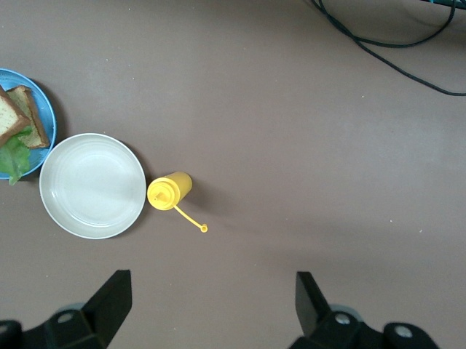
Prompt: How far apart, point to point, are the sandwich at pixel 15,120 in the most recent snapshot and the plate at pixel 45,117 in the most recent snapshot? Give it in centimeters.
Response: 5.2 cm

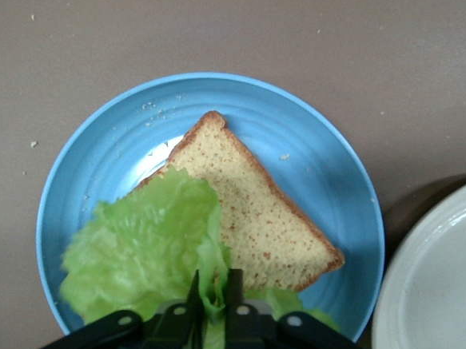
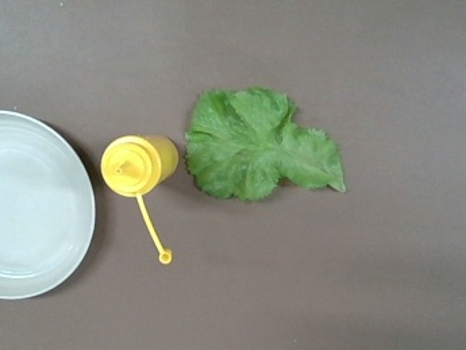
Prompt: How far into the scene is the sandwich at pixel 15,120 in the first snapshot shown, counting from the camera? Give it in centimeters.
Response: 47.5 cm

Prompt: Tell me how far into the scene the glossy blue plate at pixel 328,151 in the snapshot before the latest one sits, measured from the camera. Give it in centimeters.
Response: 17.4 cm

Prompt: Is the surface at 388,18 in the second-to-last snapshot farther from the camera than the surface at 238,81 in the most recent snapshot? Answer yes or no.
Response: no

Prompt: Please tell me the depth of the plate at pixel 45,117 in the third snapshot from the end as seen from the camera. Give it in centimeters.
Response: 52.1 cm

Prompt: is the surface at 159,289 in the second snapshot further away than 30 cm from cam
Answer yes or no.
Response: no

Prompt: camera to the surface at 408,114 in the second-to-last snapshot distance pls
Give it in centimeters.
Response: 18.5 cm

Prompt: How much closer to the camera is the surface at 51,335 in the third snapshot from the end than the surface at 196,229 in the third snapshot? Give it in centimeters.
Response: 45.4 cm

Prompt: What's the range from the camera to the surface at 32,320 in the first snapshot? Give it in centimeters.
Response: 57.1 cm

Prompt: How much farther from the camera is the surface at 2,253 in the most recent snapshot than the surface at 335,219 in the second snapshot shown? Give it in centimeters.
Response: 36.6 cm

